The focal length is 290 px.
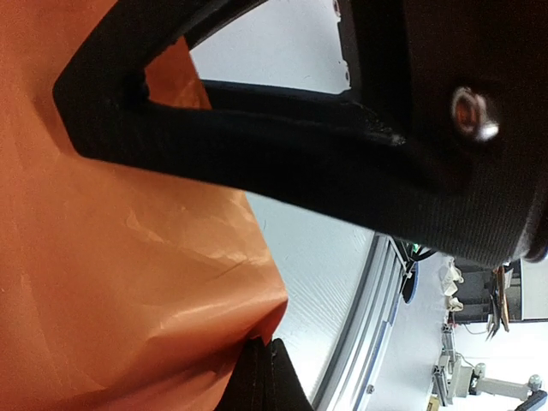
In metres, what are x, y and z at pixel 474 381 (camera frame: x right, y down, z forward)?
(0.669, 0.582, 0.643)

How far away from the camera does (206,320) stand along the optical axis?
0.260 feet

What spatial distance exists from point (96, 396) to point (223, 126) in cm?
9.2

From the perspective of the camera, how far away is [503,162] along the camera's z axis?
0.033 meters

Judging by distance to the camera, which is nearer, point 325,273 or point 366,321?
point 325,273

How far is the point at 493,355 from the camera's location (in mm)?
1813

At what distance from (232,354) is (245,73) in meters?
0.185

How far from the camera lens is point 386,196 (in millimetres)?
43

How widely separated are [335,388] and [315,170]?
0.876ft

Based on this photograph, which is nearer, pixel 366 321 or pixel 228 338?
pixel 228 338

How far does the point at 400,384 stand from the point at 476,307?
0.870 meters

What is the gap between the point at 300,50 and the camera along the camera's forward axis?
0.858ft

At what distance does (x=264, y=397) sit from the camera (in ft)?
0.197

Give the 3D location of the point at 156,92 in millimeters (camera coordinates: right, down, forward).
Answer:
(-30, -29, 71)

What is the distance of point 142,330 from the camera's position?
0.235 ft

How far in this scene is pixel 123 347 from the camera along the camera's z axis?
0.071 m

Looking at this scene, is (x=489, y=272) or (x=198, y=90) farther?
(x=489, y=272)
